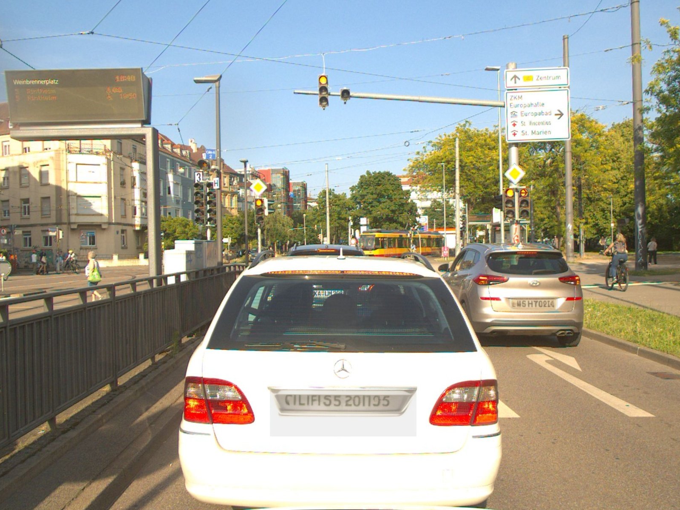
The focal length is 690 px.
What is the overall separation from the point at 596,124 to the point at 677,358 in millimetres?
43937

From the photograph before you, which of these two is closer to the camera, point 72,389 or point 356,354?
point 356,354

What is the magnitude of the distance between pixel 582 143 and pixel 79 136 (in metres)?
45.7

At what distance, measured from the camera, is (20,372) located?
174 inches

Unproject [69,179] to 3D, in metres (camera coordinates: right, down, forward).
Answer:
(-28.73, -7.59, 73.06)

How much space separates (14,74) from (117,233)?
2814 inches

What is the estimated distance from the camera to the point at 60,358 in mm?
5085

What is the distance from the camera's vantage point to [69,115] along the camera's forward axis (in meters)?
8.41

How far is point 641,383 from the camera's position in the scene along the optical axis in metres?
8.03

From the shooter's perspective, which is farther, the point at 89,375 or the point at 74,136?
the point at 74,136

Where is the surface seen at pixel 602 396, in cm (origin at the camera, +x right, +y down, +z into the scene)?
(283, 146, 739)

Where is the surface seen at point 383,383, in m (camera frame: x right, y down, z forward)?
(0.21, 0.58, 3.28)

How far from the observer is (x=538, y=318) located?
34.1 ft

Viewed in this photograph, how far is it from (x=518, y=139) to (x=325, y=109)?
5.41 metres

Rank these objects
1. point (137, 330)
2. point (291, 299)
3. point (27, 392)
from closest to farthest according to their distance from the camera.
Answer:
point (291, 299)
point (27, 392)
point (137, 330)

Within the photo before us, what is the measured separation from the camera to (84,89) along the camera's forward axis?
331 inches

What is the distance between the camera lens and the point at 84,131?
8388 mm

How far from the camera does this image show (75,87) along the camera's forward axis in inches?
326

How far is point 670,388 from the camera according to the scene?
25.8 feet

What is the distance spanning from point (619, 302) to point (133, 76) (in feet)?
41.1

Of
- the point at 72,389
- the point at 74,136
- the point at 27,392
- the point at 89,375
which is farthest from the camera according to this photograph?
the point at 74,136

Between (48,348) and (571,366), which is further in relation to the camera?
(571,366)

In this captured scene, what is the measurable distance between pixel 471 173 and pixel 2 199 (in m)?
51.9
